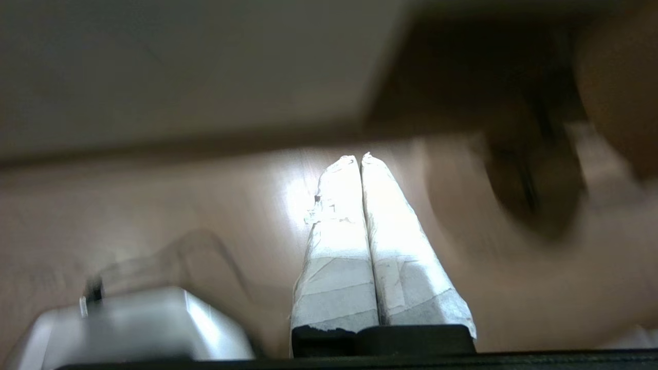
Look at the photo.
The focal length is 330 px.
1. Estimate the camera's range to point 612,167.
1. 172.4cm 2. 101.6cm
2
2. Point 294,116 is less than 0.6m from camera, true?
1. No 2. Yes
1
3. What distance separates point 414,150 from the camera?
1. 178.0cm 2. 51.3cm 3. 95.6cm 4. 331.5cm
3
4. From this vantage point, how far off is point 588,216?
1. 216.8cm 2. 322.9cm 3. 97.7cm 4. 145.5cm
3
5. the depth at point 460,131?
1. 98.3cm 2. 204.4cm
1
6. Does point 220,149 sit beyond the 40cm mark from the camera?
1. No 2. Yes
2
